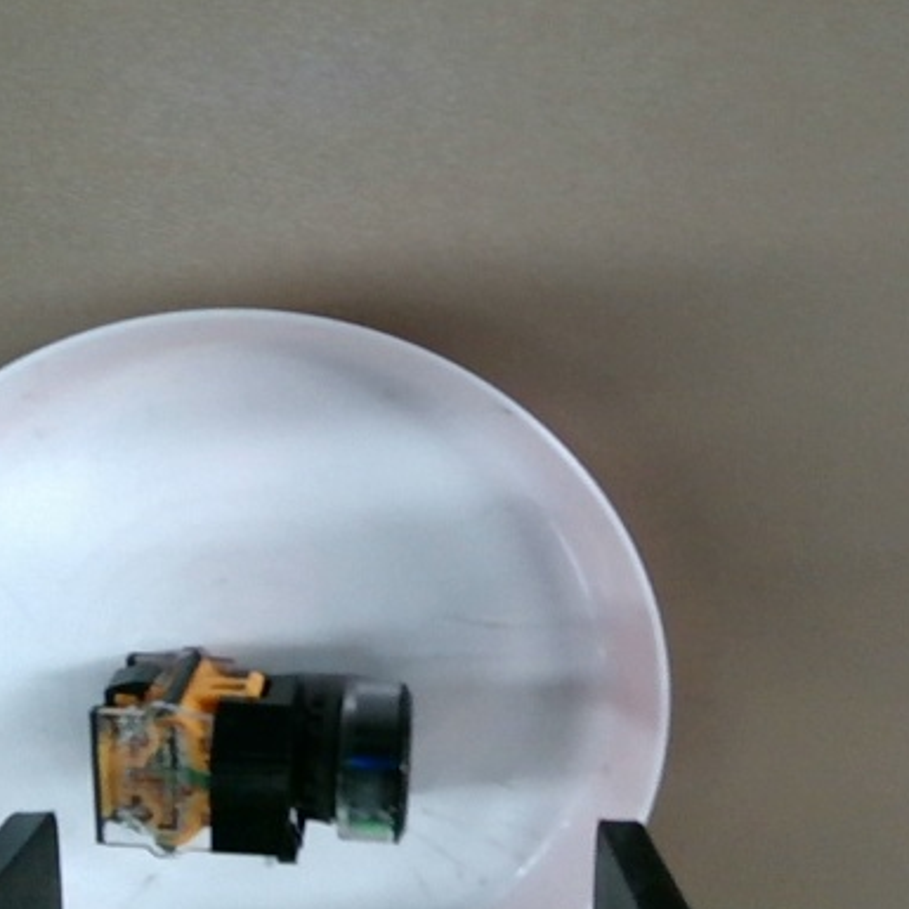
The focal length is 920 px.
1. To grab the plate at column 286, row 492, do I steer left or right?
left
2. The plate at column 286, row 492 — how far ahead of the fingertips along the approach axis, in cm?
4.6 cm
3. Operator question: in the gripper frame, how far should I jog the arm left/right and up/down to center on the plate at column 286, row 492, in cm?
left by 1.3 cm, then up by 5.9 cm
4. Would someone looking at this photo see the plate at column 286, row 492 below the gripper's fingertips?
no
